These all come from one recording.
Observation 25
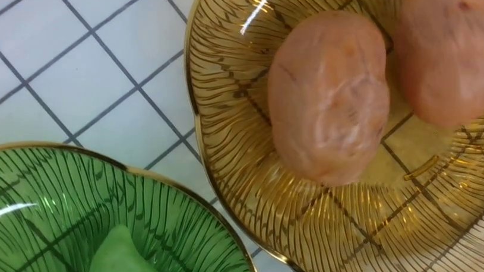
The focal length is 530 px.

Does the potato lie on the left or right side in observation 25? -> Right
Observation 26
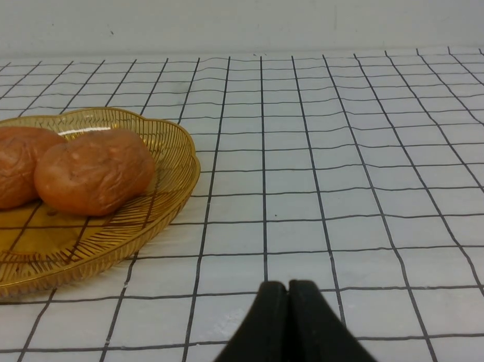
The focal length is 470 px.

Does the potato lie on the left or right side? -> Left
